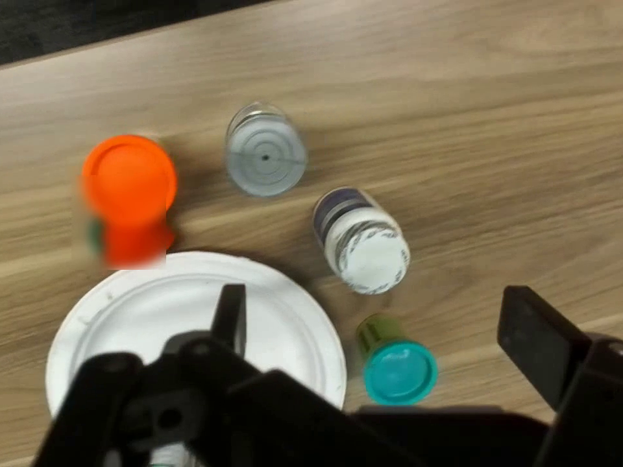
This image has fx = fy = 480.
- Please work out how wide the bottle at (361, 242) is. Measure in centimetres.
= 4.7
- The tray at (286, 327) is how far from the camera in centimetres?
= 36.0
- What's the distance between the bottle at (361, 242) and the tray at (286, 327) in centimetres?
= 12.9
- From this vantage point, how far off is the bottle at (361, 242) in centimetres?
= 25.8
